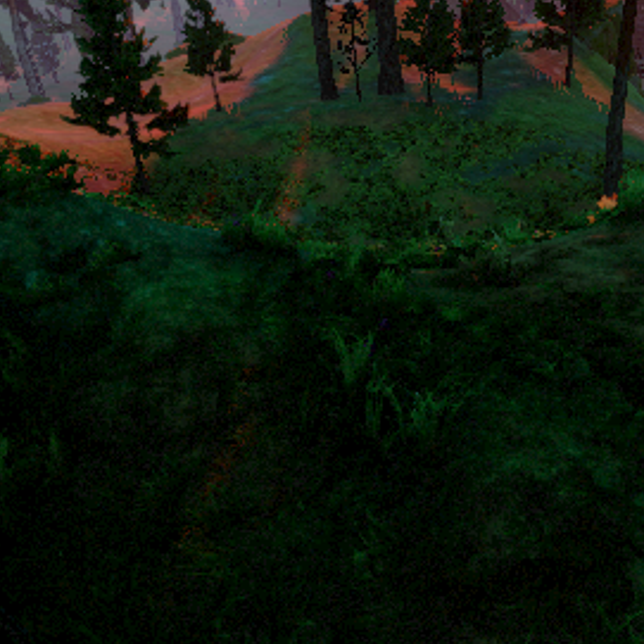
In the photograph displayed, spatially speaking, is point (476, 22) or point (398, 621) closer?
point (398, 621)

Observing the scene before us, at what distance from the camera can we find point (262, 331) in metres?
3.88

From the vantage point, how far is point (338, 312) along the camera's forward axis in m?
4.16

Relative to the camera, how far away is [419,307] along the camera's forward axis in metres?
4.22

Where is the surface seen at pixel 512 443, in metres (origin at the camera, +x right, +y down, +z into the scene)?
(0.77, 0.49, 3.00)

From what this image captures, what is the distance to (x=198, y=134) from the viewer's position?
41298mm

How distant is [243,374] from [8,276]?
5.02 feet

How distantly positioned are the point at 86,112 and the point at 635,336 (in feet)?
107

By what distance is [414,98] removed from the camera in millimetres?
41822

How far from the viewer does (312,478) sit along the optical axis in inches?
119

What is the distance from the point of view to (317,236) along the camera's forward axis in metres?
31.2

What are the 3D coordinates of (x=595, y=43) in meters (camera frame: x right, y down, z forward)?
(18.46, -18.42, 52.07)

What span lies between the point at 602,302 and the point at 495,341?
99 cm

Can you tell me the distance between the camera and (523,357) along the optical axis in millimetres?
3636

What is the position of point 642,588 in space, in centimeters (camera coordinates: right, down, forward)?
(106, 88, 241)

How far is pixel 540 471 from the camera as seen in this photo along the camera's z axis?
285 centimetres

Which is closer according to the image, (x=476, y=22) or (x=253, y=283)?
(x=253, y=283)

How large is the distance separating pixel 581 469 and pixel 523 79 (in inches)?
1876

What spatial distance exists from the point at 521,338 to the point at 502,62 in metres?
49.3

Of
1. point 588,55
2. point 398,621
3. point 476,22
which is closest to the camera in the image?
point 398,621

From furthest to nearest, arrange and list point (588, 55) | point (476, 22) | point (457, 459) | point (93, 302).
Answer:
1. point (588, 55)
2. point (476, 22)
3. point (93, 302)
4. point (457, 459)

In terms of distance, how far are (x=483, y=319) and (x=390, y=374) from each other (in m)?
1.20

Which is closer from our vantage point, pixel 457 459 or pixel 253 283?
pixel 457 459
